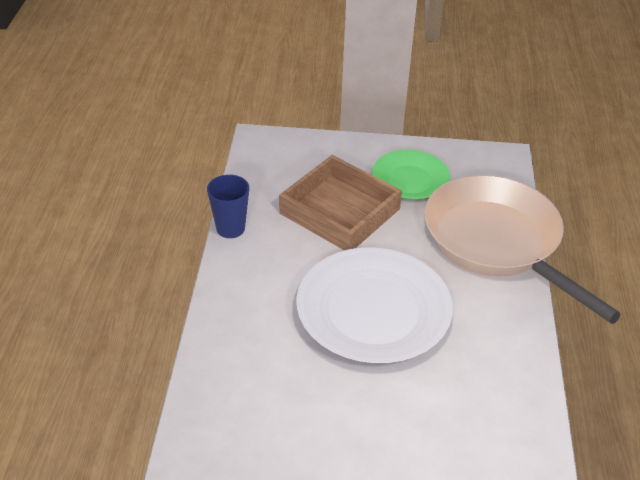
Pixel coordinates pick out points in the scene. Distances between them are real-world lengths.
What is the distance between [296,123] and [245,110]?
0.204 meters

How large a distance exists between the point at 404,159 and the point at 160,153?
5.067 feet

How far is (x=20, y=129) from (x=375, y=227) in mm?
2000

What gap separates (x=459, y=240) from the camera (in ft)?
5.097

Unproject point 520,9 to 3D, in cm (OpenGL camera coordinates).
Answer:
(87.6, 100.7, -386.1)

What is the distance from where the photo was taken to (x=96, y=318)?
251.2cm

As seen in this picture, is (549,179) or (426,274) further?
(549,179)

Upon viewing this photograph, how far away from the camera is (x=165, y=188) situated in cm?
293.2

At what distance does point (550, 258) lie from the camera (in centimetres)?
273.3

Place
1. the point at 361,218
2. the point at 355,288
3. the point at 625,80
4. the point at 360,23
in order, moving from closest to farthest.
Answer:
the point at 355,288
the point at 361,218
the point at 360,23
the point at 625,80

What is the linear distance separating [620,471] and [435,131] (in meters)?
1.434

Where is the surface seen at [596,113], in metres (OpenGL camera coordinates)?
(1.034, 0.473, -3.303)

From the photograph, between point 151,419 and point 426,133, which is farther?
point 426,133

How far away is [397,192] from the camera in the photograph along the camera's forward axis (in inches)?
62.25

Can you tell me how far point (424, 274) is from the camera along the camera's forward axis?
1.471 m

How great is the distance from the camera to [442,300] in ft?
4.686

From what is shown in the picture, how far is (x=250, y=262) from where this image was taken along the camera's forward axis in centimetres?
150.8
